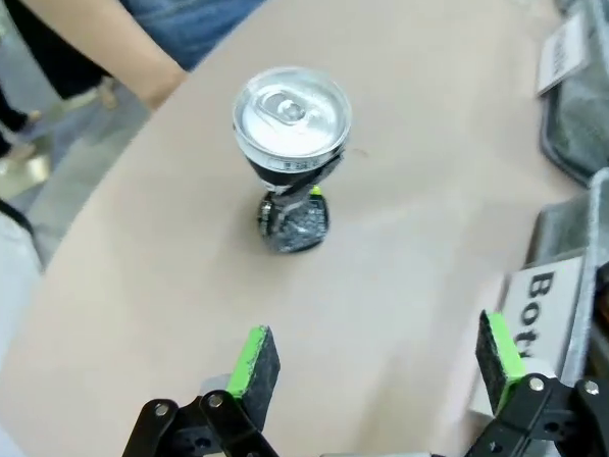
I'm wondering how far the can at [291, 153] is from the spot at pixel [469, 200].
approximately 0.192 m
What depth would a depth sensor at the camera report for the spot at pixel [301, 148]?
approximately 0.162 m
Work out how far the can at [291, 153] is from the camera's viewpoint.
approximately 0.161 m
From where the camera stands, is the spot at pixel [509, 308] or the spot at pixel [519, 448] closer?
the spot at pixel [519, 448]
